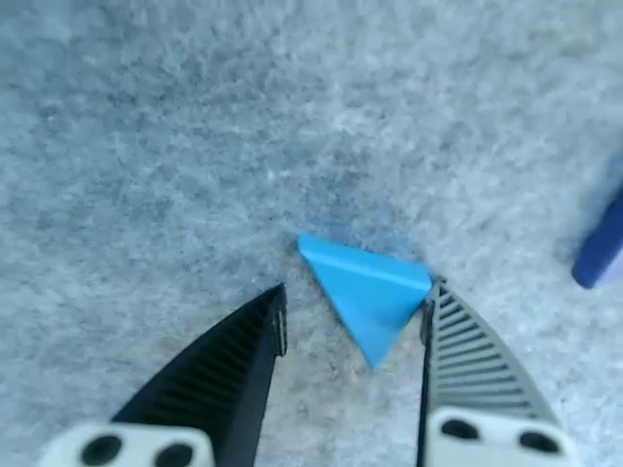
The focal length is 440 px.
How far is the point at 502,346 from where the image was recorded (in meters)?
0.10

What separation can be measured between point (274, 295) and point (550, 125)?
7.5 cm

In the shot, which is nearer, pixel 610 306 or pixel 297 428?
pixel 610 306

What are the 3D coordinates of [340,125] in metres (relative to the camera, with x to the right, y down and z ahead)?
(0.006, -0.023, 0.092)

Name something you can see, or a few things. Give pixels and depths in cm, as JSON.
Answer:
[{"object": "light blue triangle", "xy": [367, 292], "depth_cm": 11.0}]

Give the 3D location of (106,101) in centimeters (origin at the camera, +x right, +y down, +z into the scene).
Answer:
(-4.0, -2.6, 8.6)

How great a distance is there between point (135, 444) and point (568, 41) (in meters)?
0.11

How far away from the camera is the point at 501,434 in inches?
2.92

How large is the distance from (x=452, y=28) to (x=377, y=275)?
55mm

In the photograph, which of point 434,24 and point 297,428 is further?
point 297,428

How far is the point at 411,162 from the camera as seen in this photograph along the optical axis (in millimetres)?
97

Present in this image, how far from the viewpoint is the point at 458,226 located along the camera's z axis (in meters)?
0.11

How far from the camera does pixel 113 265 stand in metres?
0.11

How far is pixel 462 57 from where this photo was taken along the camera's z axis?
0.09 metres

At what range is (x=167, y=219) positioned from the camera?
10.2cm

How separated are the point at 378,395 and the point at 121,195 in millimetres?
100

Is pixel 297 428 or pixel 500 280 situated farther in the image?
pixel 297 428

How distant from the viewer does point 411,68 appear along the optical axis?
0.282 feet
